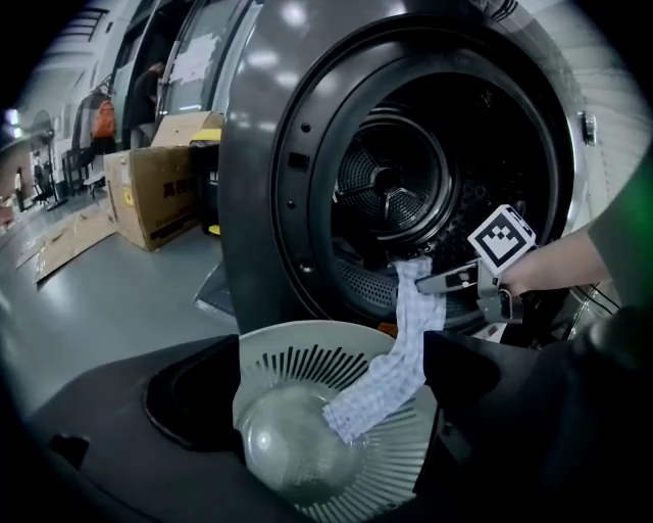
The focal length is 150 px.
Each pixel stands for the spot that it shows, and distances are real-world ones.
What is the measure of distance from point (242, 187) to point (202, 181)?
76.4 centimetres

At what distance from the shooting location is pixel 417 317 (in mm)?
219

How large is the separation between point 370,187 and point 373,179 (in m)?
0.032

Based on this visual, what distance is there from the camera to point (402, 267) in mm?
270

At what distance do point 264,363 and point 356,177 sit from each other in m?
0.602

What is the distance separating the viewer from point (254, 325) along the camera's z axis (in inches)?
9.74

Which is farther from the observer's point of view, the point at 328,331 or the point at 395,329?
the point at 395,329

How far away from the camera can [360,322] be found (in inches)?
9.06

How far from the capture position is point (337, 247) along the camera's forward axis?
26.6 centimetres

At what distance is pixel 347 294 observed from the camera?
210 millimetres

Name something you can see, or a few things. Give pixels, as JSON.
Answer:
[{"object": "cloth", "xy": [393, 364]}]

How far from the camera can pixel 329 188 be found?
138 mm

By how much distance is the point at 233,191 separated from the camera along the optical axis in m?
0.132

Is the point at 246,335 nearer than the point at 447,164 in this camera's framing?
Yes

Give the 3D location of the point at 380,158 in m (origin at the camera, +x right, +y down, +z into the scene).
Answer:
(0.180, -0.367, 0.481)

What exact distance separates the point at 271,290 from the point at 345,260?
12.1 centimetres

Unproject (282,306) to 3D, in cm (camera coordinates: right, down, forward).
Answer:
(-6.8, 6.6, 20.8)
